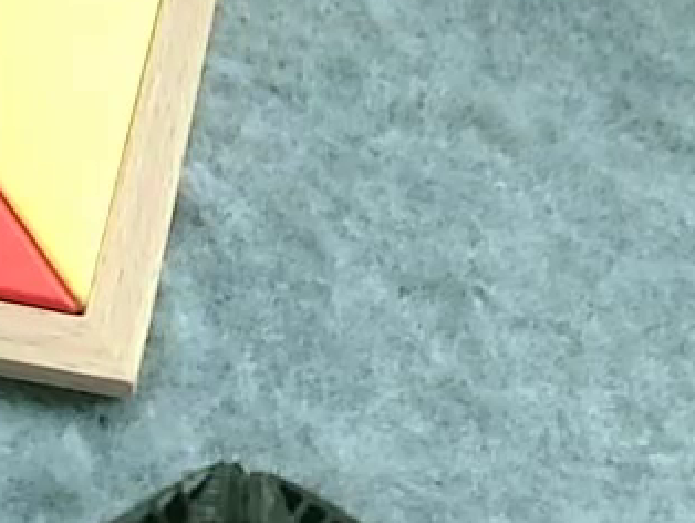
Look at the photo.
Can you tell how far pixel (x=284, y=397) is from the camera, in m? 0.169 m
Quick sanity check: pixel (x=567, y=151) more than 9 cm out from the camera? yes
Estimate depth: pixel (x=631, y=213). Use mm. 204 mm
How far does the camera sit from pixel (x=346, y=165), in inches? 7.5 in
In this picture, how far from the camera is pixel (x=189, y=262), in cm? 17.5 cm
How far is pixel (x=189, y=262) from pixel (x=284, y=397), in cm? 2.9 cm
